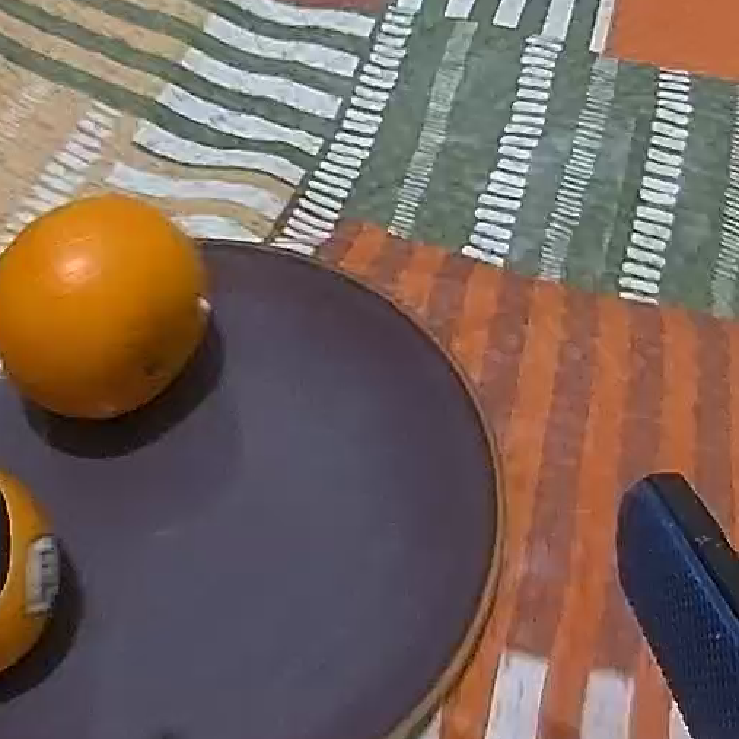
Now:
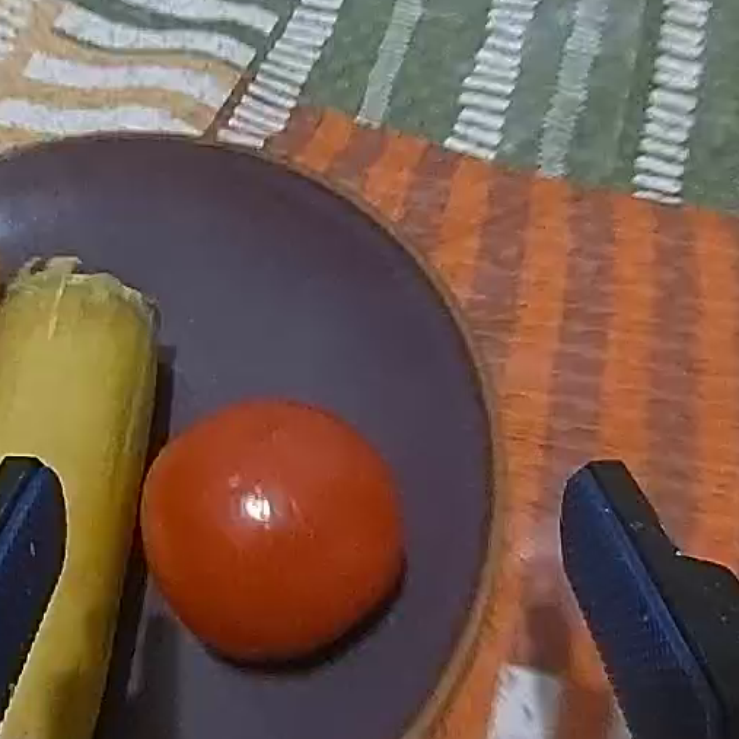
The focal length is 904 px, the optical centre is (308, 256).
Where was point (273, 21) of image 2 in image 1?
[319, 143]
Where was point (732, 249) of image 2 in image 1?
[695, 340]
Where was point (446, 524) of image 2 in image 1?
[460, 543]
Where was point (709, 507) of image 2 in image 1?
hidden
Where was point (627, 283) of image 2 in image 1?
[606, 367]
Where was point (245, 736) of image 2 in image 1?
[306, 700]
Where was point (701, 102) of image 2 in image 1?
[679, 216]
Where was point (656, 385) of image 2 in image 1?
[626, 447]
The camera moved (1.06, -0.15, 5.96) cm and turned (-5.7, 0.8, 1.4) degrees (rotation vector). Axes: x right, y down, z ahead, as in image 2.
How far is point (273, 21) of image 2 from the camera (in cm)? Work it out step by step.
In image 1: (319, 143)
Lens distortion: small
Corrected for the turn = (319, 143) rotated by (5.7, -0.8, -1.4) degrees = (303, 50)
Shift in x = 303 - 273 = 30 px
Pixels from centre = 303 - 308 = -5 px
Depth = (focal length * move right - pixels from centre * move ahead) / shift = (904 * 1.06 - (-5) * 5.96) / 30 = (958.24 - (-29.8)) / 30 = 988.04 / 30 = 32.9 cm
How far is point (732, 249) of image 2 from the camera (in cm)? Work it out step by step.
In image 1: (695, 340)
Lens distortion: too large to triangulate
Depth: about 23.4 cm
